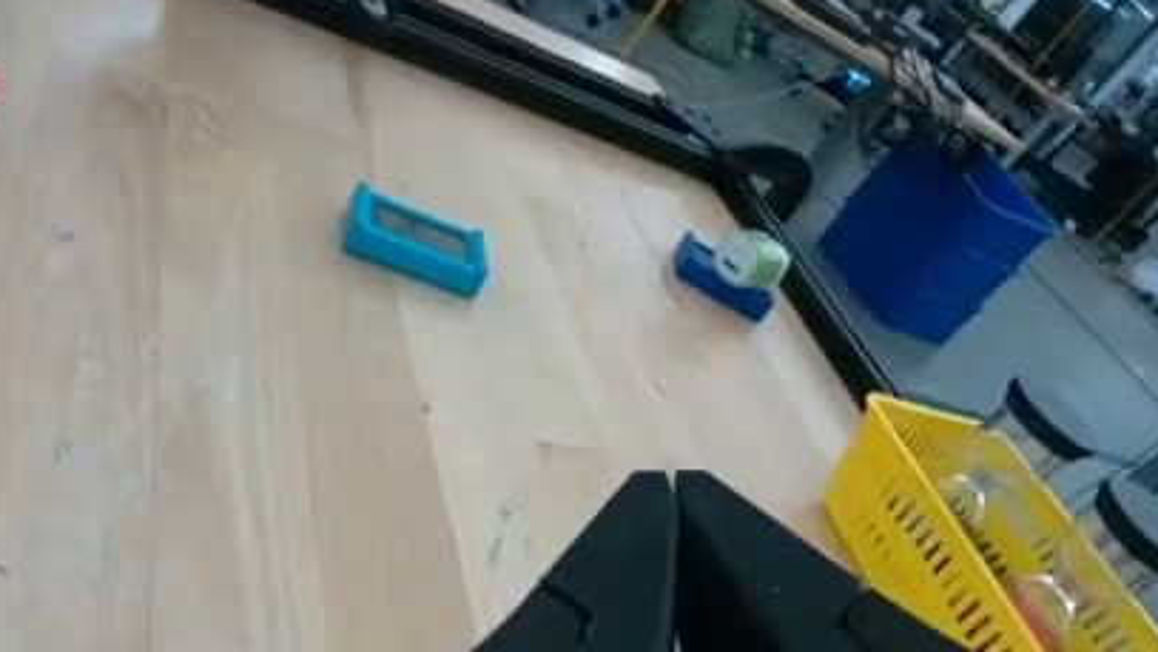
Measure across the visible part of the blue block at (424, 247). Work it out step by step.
Actual span ≈ 6.4 cm
Endpoints: (348, 215), (487, 273)
Span in the image = sqrt((487 - 348)^2 + (273 - 215)^2) = 151 px
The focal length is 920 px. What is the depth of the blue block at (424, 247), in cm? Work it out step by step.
Distance = focal length * actual span / span in the image = 920 * 6.4 / 151 = 39.0 cm
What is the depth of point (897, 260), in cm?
303.7
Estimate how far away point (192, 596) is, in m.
0.24
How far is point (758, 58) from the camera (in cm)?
382.5
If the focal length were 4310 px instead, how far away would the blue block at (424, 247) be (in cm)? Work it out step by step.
Distance = focal length * actual span / span in the image = 4310 * 6.4 / 151 = 182.7 cm
